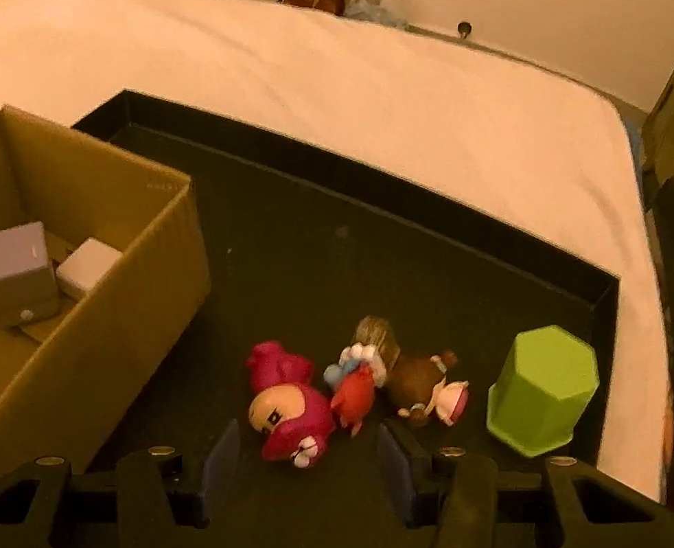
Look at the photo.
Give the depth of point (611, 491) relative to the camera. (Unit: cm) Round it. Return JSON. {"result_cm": 7}
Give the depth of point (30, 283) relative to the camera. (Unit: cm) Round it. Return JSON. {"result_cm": 25}
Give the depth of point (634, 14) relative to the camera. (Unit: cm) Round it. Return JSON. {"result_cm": 115}
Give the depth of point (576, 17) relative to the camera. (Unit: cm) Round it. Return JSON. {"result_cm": 124}
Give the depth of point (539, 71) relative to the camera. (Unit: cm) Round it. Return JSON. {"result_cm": 54}
